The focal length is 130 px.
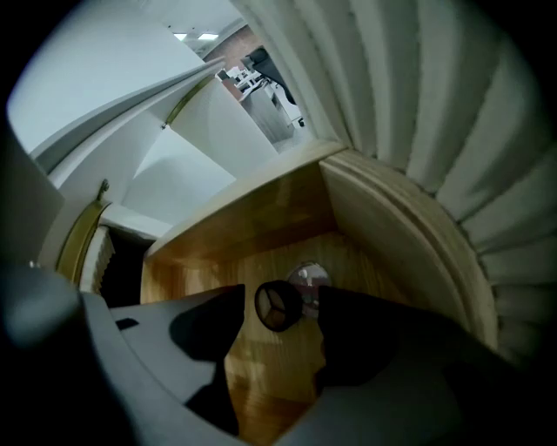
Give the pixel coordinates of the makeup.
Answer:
(277, 307)

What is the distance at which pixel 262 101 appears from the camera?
1095 millimetres

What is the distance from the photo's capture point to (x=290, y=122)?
1498 mm

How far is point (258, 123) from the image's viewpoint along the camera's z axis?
1339mm

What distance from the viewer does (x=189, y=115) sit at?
325 mm

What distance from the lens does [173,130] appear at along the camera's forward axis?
363 millimetres

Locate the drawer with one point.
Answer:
(383, 234)

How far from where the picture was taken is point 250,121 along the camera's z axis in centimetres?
49.8

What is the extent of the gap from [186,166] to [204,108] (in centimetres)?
39.7

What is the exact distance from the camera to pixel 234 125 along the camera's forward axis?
0.442 m

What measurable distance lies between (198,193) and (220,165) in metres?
0.239

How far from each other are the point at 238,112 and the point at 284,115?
4.245ft

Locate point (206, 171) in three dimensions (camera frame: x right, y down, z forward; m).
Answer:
(-0.479, -0.324, 0.746)

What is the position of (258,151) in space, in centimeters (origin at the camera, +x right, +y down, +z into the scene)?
(-11.0, -34.2, 58.7)

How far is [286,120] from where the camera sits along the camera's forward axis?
1.421 meters
